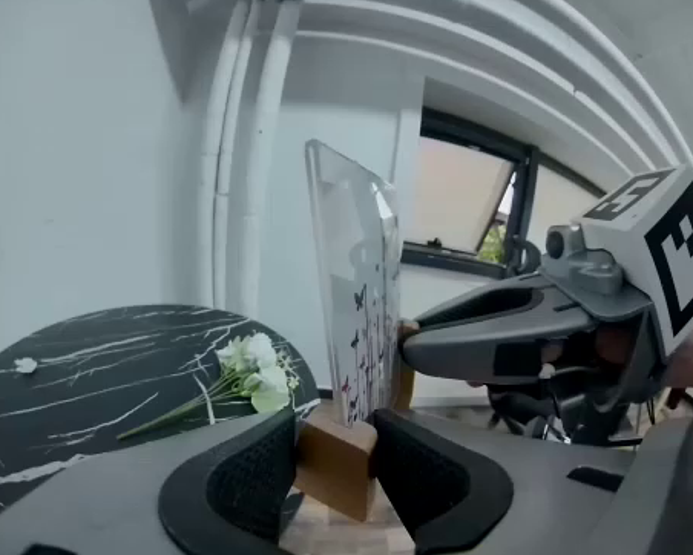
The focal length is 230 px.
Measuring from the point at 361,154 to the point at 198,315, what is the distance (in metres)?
0.877

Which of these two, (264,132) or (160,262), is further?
(160,262)

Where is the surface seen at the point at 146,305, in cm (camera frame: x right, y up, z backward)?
(-62.1, -7.8, -56.8)

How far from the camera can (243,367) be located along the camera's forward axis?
363 mm

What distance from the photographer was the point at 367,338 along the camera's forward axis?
93mm

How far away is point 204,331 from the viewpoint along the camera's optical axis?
0.511 metres

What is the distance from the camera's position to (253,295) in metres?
0.847

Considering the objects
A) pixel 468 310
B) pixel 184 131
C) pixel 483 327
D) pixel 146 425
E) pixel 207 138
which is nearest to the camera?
pixel 483 327

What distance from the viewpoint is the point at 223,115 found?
673 mm

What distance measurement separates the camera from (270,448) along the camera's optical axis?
2.88 inches

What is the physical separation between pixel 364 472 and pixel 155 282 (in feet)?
3.732

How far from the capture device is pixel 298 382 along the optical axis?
412 millimetres

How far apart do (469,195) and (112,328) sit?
1.867 m

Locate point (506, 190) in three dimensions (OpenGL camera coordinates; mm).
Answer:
(1087, 600, -1389)

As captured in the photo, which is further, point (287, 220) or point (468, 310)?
point (287, 220)

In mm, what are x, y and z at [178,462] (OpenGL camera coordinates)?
(-50, -55, -46)

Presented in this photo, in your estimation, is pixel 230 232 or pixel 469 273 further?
pixel 469 273

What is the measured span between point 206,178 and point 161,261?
46.3cm

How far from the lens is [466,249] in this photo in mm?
1631

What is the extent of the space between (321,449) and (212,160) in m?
0.917

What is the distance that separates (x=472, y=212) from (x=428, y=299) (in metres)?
0.695

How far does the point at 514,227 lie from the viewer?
1.345 metres

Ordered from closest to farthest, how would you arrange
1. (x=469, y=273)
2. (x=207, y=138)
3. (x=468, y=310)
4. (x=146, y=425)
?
(x=468, y=310)
(x=146, y=425)
(x=207, y=138)
(x=469, y=273)
